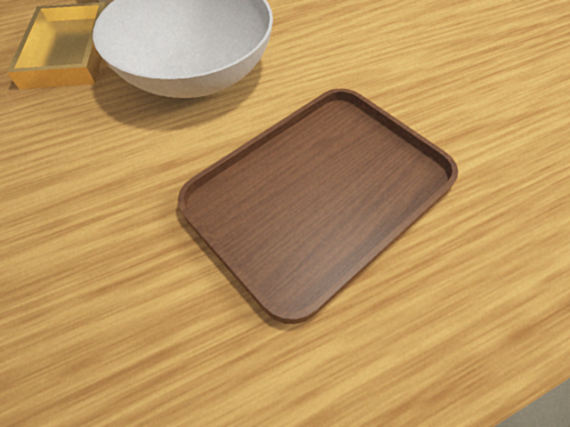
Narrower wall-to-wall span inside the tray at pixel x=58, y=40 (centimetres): 7.7
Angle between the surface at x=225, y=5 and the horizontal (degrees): 57
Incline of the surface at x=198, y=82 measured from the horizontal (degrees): 77
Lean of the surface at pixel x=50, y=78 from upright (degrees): 0
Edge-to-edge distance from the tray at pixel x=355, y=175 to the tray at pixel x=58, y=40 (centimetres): 20.9
